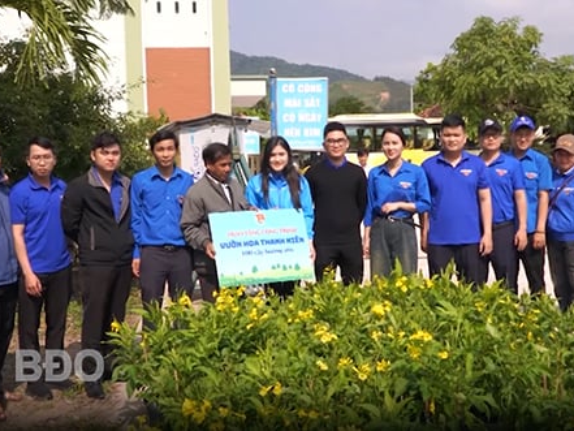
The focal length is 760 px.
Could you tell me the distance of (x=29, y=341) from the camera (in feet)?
16.6

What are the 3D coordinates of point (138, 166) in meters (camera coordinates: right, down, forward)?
(-1.82, -0.61, 9.29)

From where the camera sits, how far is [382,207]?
5670 mm

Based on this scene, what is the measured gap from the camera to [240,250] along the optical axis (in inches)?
189

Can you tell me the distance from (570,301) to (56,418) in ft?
13.1

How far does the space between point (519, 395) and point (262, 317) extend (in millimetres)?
1206

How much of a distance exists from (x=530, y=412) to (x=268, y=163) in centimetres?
276

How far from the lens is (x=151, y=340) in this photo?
3.46m

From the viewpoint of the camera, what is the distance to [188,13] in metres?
29.1

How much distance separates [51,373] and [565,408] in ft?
11.7

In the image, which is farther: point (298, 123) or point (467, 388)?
point (298, 123)

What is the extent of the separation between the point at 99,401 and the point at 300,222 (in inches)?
69.7

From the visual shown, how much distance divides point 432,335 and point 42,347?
12.9 feet

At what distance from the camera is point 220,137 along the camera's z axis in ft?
31.8

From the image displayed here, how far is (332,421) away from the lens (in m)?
2.96

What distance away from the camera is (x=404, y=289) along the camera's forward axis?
4.26m

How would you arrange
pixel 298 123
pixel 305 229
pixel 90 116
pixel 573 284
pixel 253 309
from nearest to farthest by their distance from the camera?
pixel 253 309
pixel 305 229
pixel 573 284
pixel 90 116
pixel 298 123

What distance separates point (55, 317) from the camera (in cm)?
508

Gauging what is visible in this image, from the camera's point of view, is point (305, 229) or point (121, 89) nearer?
point (305, 229)

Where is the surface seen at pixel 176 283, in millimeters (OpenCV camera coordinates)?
(-752, 460, 5166)

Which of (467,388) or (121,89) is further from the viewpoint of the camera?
(121,89)

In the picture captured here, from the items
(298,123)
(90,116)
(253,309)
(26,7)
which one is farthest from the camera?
(298,123)

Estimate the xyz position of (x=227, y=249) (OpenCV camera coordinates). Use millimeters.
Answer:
(-375, 212, 4768)
